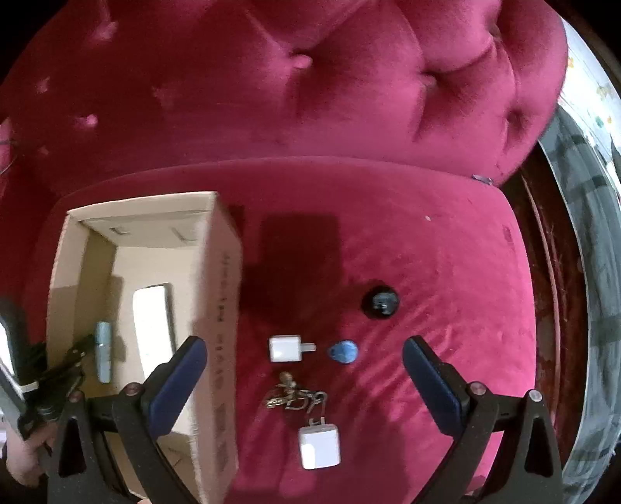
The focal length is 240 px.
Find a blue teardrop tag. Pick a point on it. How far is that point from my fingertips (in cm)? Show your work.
Where the fingertips would meet: pixel (308, 334), depth ≈ 12.9 cm
Blue teardrop tag: pixel (342, 353), depth ≈ 24.7 cm
Ahead = object depth − fingertip depth = 24.7 − 12.9 = 11.8 cm
Right of the fingertips ≈ 3.8 cm
Down from the fingertips ≈ 5.6 cm
Distance = √(ahead² + right² + down²) = √(11.8² + 3.8² + 5.6²) = 13.6 cm
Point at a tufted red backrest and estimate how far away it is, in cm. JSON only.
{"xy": [349, 78], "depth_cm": 23.1}
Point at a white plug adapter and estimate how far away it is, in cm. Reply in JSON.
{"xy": [285, 349], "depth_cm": 22.5}
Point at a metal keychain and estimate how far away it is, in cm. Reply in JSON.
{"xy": [295, 396], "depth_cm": 23.3}
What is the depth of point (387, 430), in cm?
22.6
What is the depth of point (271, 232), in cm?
29.0
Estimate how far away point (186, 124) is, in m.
0.271
